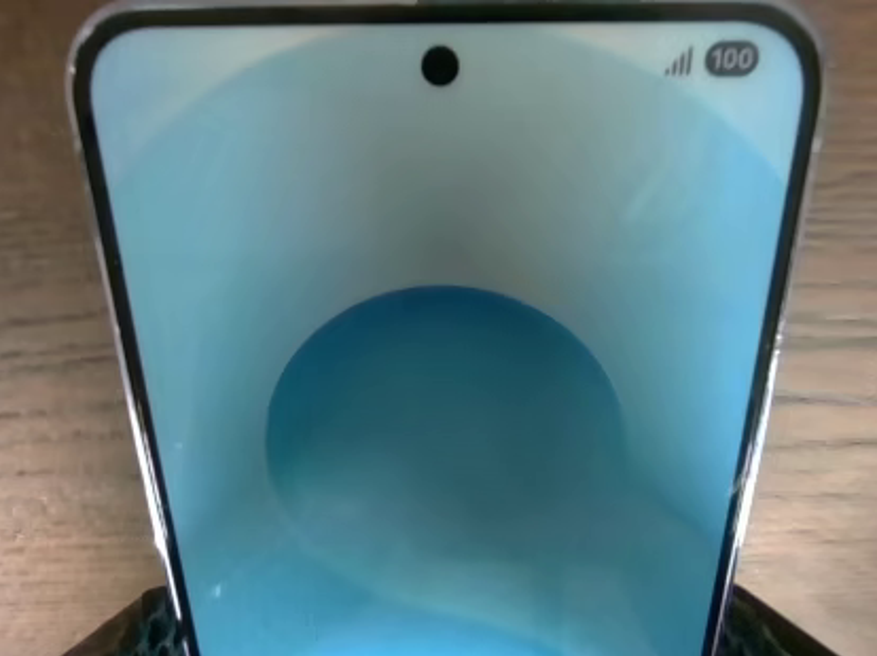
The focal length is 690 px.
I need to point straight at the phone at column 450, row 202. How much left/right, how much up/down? Right by 0.0 in / up by 2.3 in
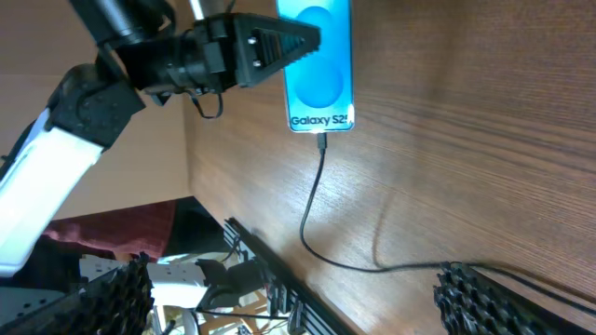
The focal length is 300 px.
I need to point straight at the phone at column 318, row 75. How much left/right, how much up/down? Right by 0.8 in / up by 1.1 in
